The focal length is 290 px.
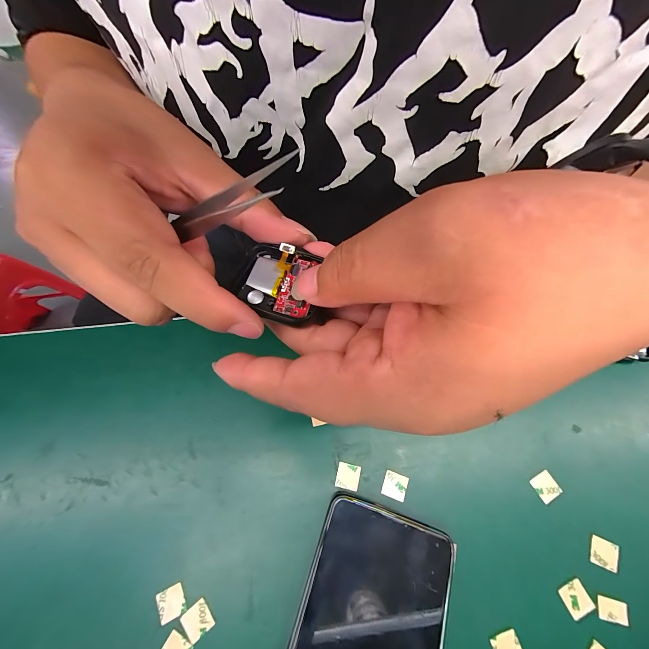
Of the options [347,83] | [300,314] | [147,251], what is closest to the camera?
[147,251]

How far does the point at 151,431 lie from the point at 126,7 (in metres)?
0.254

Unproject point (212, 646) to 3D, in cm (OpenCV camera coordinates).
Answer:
(-6.3, 18.1, 16.1)

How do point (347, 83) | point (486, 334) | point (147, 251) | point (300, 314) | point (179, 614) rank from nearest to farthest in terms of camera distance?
point (486, 334) → point (147, 251) → point (300, 314) → point (347, 83) → point (179, 614)

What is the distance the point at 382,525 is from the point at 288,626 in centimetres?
7.2

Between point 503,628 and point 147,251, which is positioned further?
point 503,628

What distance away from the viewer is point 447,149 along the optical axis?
16.0 centimetres

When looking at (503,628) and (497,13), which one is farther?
(503,628)

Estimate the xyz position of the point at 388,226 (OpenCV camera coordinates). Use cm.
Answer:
(1.8, -2.8, 8.2)

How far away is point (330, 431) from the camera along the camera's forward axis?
0.679 feet

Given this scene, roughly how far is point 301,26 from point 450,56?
68 millimetres

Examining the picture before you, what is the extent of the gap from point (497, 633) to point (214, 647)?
160 millimetres

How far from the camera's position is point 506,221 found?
66mm

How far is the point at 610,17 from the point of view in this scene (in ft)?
0.358

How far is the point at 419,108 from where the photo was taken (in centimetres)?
14.7

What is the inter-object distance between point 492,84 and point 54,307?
142.9cm

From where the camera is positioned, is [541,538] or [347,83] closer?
[347,83]

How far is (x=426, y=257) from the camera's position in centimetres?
7.3

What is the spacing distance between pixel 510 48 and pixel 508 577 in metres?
0.277

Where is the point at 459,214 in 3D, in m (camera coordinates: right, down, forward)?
(0.032, -0.027, 0.069)

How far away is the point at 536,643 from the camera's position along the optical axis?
0.163 metres

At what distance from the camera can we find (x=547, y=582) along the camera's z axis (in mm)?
174

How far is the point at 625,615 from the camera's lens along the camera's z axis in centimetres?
16.6
